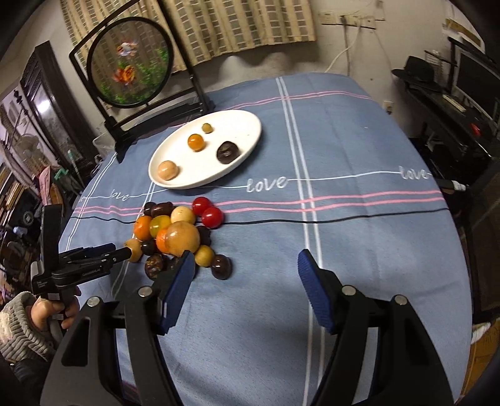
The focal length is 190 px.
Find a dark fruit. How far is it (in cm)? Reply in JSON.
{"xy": [221, 267], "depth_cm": 21.7}
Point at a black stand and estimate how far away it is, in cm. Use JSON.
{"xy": [202, 106], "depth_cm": 46.1}
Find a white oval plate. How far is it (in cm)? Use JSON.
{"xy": [240, 127], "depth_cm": 40.8}
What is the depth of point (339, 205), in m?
0.232
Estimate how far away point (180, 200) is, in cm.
33.6
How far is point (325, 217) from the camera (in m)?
0.230
